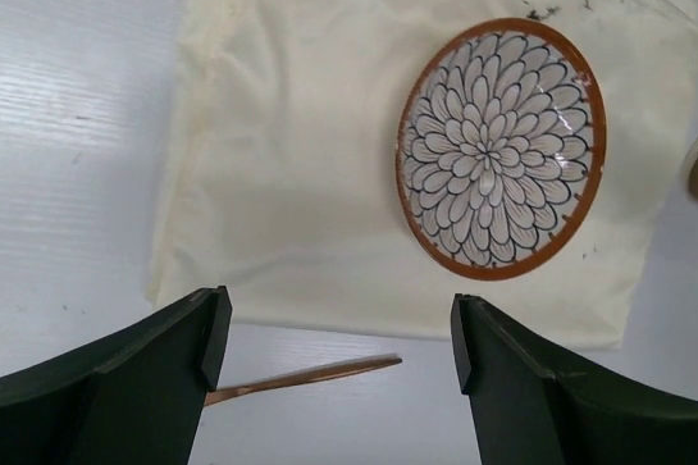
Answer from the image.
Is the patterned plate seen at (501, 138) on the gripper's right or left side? right
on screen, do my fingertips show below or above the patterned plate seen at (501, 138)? The fingertips appear below the patterned plate seen at (501, 138) in the picture.
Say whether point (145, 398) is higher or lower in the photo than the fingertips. In the photo, point (145, 398) appears lower than the fingertips.
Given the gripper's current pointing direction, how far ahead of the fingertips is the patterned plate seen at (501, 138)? 25.9 centimeters ahead.
